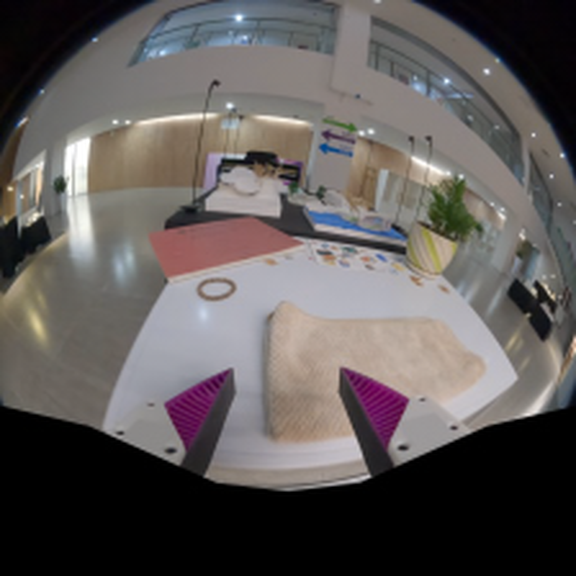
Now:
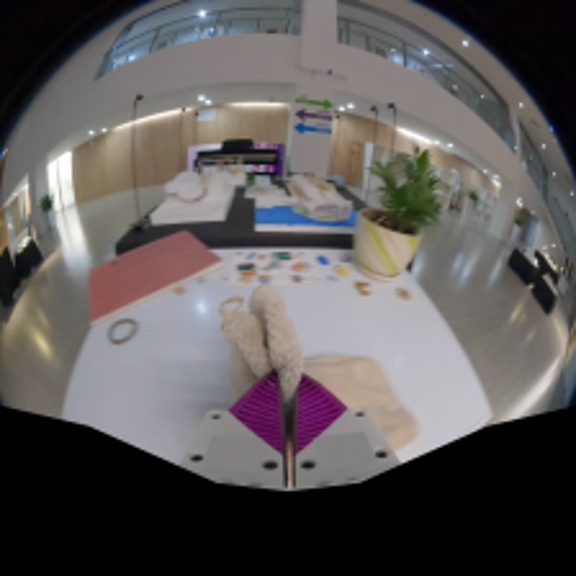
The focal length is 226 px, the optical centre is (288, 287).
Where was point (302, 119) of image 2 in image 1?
[326, 140]
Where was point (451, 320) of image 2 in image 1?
hidden
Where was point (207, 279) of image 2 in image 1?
[293, 256]
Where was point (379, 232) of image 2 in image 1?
[432, 236]
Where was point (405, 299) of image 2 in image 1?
[446, 293]
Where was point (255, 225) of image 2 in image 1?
[314, 224]
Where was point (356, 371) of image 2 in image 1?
[438, 327]
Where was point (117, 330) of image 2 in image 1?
[208, 287]
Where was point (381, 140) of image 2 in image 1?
[396, 167]
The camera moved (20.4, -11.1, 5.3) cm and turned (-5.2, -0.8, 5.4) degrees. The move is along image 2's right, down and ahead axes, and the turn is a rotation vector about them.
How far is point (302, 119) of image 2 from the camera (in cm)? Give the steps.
Match in image 1: (326, 140)
Lens distortion: too large to triangulate
Depth ≈ 267.2 cm
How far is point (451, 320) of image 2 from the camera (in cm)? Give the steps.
Match in image 1: hidden, so can't triangulate
Depth ≈ 164.2 cm
